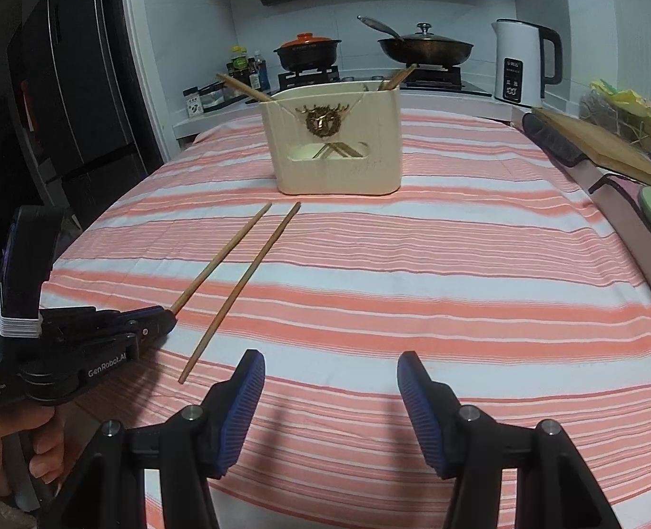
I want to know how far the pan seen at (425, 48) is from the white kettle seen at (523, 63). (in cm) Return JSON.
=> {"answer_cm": 30.6}
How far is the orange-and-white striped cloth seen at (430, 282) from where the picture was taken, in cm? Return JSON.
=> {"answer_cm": 21.9}
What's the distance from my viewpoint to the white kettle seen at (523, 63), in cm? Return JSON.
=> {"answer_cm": 46.1}
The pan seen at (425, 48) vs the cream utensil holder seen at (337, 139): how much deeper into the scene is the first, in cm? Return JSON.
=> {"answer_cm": 35.6}
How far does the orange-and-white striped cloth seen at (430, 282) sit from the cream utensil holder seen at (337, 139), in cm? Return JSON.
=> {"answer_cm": 18.5}
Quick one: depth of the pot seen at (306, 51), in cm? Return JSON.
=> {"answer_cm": 79.4}
